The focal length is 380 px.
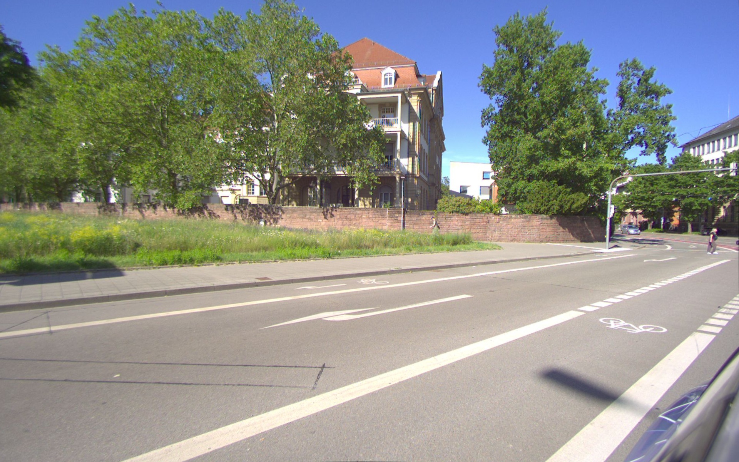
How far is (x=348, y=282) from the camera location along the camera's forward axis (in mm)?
10074

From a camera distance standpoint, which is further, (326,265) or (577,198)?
(577,198)

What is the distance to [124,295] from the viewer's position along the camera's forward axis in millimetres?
7534

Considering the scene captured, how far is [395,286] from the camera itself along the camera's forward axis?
374 inches

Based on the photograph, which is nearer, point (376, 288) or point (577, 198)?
point (376, 288)

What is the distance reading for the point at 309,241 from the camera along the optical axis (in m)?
15.8

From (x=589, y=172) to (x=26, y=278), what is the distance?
34984 mm

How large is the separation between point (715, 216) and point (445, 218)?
3114 inches

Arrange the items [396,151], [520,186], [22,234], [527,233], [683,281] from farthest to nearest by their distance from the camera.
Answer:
[396,151] → [520,186] → [527,233] → [683,281] → [22,234]

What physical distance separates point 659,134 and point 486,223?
51.1ft

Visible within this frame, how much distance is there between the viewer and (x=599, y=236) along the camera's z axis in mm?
36380

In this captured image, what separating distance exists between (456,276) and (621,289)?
13.6 ft

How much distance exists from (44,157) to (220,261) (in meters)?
35.9

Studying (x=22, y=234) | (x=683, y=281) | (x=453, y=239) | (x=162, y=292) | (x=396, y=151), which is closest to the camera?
(x=162, y=292)

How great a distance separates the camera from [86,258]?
995 centimetres

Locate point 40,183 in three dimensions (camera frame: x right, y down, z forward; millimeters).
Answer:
(-44524, -5702, 52558)

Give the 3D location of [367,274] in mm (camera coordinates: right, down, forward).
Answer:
(82, 1396, 11578)

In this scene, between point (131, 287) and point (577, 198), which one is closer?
point (131, 287)

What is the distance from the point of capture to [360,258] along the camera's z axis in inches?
564

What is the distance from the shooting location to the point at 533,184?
33339 mm

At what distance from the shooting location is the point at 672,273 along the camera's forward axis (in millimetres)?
13159

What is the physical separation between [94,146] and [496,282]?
3883 cm

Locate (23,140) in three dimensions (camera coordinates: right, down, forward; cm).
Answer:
(-3391, -823, 3797)
